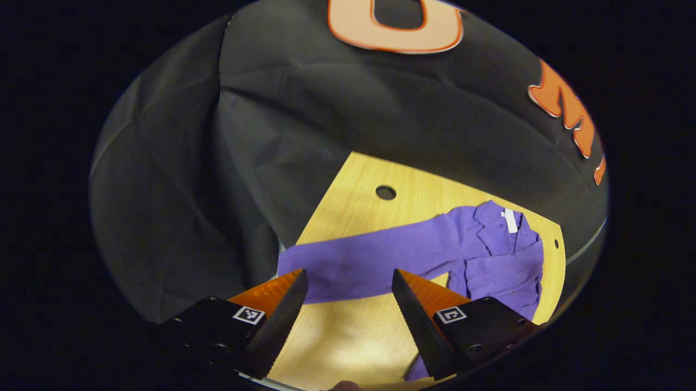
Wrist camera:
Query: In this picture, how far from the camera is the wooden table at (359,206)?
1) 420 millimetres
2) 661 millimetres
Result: 1) 420 millimetres
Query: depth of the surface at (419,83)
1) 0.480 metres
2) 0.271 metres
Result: 2) 0.271 metres
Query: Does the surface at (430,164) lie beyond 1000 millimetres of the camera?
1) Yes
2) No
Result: 2) No
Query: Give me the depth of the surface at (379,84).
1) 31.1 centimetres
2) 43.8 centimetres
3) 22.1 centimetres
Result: 1) 31.1 centimetres
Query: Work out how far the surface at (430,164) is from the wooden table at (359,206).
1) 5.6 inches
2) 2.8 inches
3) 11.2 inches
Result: 3) 11.2 inches
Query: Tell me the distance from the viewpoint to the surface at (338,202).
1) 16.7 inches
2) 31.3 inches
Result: 1) 16.7 inches
